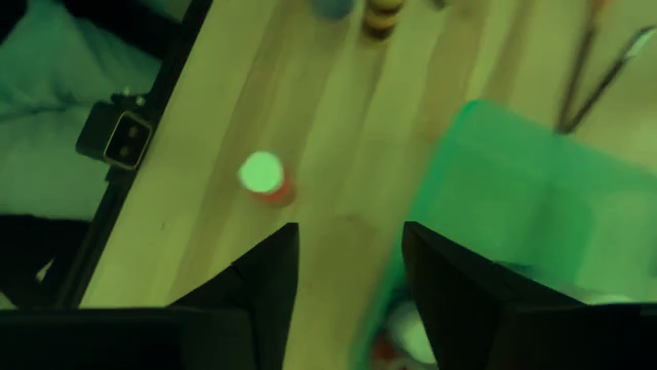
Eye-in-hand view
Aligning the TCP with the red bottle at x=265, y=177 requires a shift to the left.
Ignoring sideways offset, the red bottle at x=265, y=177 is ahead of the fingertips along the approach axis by eleven centimetres.
